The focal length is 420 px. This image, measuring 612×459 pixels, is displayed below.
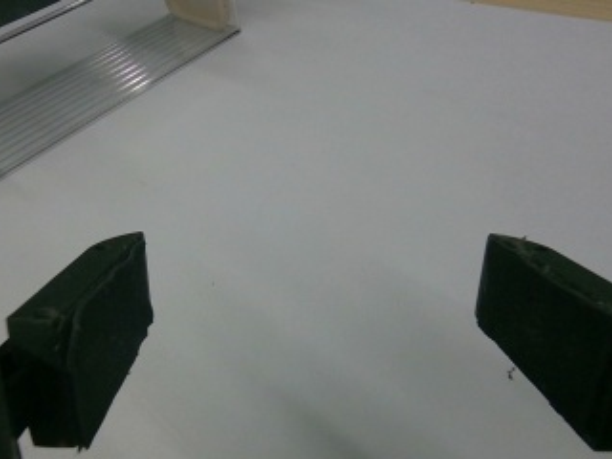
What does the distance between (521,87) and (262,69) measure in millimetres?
175

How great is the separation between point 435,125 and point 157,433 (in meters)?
0.21

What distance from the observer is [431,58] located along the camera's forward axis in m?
0.30

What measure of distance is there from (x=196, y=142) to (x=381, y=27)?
0.18 metres

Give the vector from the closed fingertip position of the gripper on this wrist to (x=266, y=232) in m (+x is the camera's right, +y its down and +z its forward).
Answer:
(-0.021, -0.005, 0.096)

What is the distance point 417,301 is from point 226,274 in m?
0.09

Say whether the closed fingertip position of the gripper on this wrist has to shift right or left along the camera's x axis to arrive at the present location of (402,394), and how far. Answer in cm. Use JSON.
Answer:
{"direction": "right", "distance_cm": 3.4}

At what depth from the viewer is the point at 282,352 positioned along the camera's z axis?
167 mm

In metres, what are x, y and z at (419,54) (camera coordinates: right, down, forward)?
(0.081, -0.126, 0.305)

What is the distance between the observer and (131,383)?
0.16 m

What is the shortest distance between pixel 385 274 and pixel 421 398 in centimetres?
5.4

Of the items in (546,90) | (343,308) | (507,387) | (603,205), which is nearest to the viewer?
(507,387)

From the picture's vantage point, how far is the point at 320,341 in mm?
169

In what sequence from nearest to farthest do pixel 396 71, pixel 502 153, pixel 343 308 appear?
1. pixel 343 308
2. pixel 502 153
3. pixel 396 71

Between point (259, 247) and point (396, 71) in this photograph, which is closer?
point (259, 247)

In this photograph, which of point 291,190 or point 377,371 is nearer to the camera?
point 377,371

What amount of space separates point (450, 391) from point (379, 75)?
21.5 cm

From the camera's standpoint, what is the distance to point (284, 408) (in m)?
0.15

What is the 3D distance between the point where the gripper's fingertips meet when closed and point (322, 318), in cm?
7.0

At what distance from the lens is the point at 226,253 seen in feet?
0.66

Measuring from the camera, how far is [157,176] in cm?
24.3

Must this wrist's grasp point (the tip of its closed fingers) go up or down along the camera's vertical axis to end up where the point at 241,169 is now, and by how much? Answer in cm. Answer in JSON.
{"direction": "up", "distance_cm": 4.1}

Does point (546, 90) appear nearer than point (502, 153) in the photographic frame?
No

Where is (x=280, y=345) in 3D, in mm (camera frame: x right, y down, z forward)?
(-11, 47, 169)

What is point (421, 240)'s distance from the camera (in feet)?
0.65

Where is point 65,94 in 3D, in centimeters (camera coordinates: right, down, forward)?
(-19.0, -10.7, 31.5)

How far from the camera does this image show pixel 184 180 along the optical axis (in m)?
0.24
